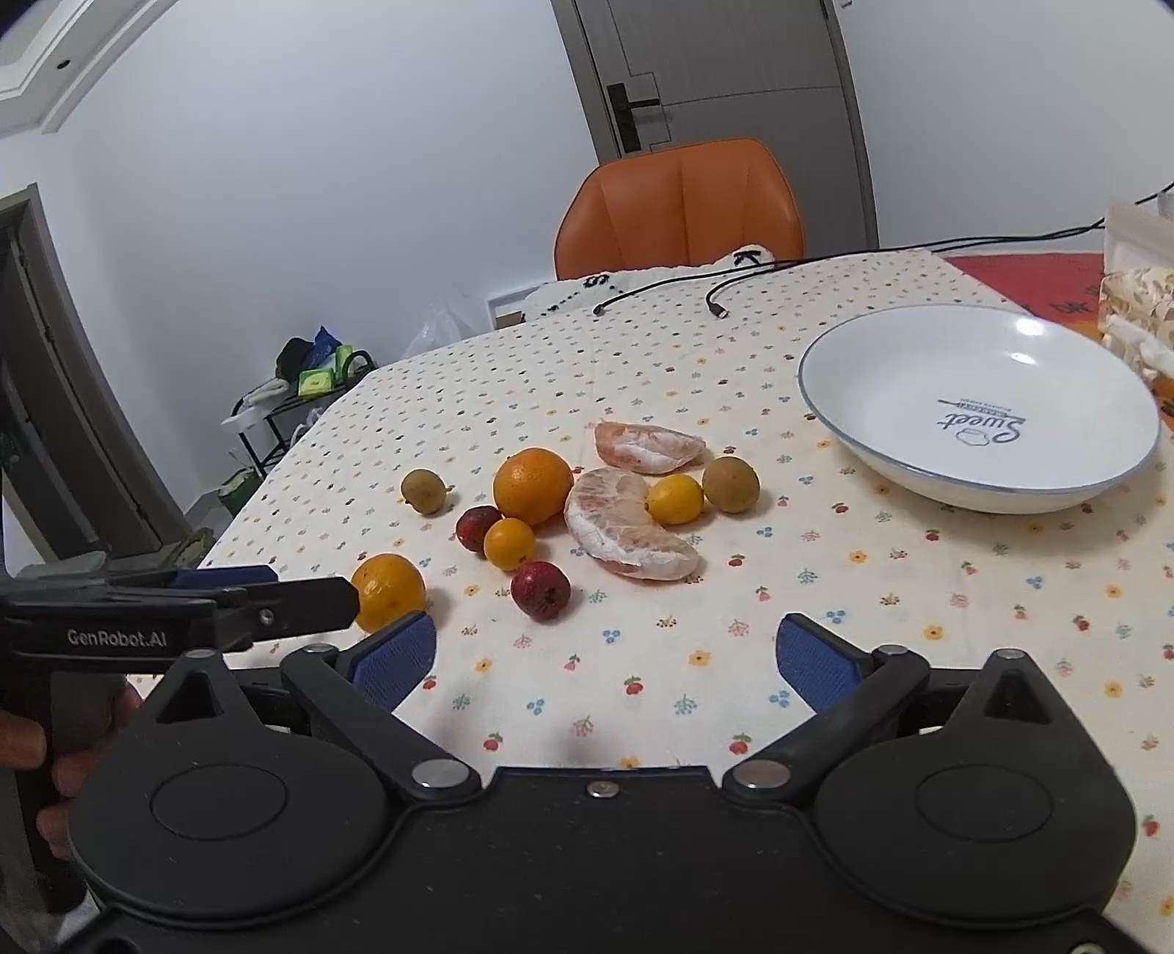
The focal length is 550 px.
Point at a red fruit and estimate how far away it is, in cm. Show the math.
Position in the image: (540, 588)
Opposite edges: (519, 568), (561, 610)
Span in pixels = √((561 − 519)² + (610 − 568)²) = 59 px
Physical span ≈ 2.5 cm
Depth = focal length × physical span ÷ span in pixels = 550 × 2.5 ÷ 59 = 23.3 cm
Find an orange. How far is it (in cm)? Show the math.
Position in the image: (532, 485)
Opposite edges: (519, 518), (545, 449)
Span in pixels = √((545 − 519)² + (518 − 449)²) = 74 px
Physical span ≈ 3.7 cm
Depth = focal length × physical span ÷ span in pixels = 550 × 3.7 ÷ 74 = 27.5 cm
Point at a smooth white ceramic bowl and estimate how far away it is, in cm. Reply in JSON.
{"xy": [976, 409], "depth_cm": 26.0}
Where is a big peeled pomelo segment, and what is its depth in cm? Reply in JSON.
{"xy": [609, 521], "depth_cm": 24.7}
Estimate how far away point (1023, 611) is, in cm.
16.0
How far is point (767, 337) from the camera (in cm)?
41.5
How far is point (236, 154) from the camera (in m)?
1.423
